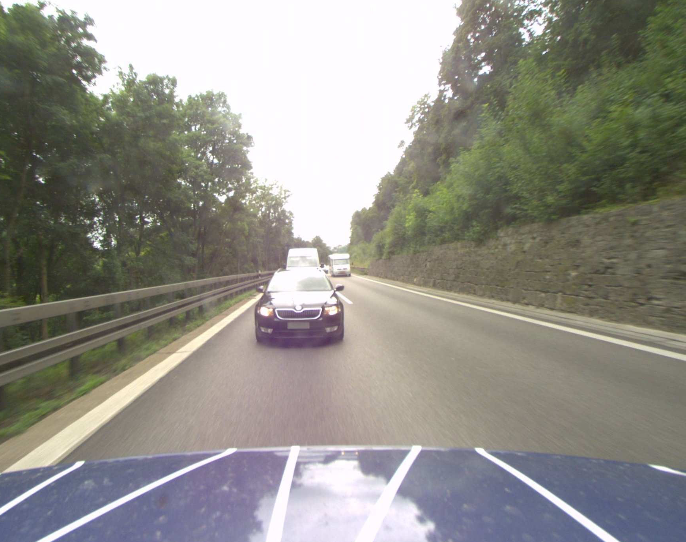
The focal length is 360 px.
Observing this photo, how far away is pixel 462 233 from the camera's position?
1803cm

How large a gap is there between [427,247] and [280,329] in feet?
55.6

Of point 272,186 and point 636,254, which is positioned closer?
point 636,254

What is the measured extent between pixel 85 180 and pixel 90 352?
11.0 m

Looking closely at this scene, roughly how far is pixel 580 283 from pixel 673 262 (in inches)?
87.3

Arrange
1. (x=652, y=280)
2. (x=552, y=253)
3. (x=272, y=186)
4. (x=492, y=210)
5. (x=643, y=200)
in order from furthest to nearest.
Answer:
(x=272, y=186) → (x=492, y=210) → (x=552, y=253) → (x=643, y=200) → (x=652, y=280)

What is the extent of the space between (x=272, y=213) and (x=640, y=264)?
59834 millimetres

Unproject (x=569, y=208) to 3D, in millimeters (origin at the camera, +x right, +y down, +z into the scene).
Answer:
(6206, -1767, 11016)

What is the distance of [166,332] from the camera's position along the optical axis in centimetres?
832

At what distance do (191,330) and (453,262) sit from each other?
1288cm

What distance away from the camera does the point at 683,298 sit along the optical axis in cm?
737

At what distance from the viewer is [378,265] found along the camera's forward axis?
118 ft

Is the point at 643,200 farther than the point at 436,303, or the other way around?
the point at 436,303

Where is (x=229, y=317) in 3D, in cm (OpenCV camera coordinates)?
(-376, 152, 1136)

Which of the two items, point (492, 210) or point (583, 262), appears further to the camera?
point (492, 210)

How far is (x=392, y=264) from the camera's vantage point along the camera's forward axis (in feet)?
98.9

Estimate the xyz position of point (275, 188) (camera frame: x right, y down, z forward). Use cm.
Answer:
(-1212, -1435, 6121)

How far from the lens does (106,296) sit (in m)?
15.2

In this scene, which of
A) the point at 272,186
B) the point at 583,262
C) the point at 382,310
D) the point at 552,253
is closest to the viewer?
the point at 583,262

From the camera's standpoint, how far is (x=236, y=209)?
33131 millimetres

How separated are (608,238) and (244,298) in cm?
1325

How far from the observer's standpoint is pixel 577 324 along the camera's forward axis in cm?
940

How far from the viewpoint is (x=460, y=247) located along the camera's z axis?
1738 cm
